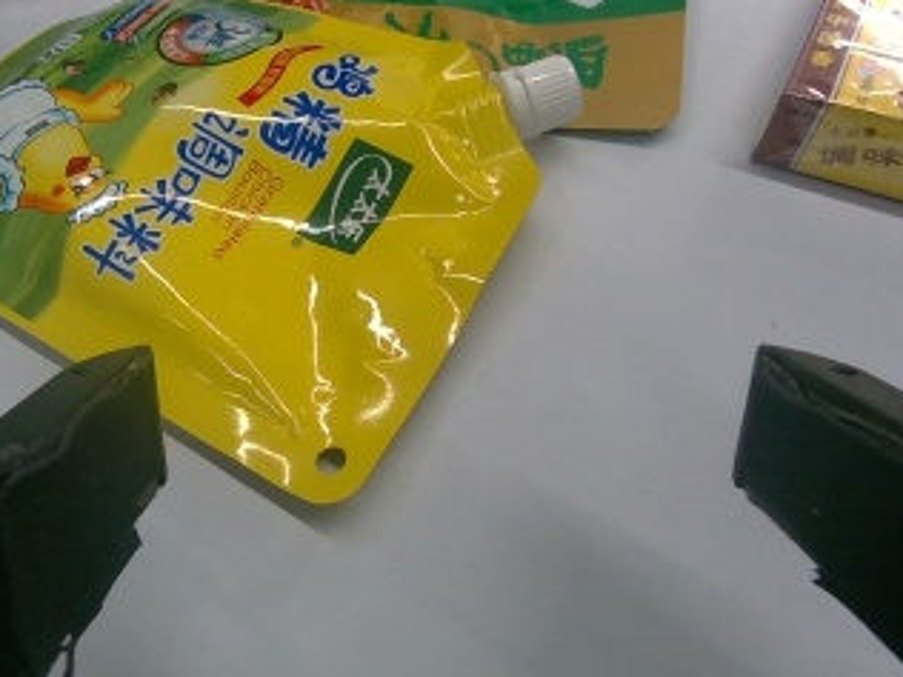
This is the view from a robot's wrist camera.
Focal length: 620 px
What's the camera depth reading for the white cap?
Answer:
0.182 meters
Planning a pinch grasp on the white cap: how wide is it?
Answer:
0.024 meters
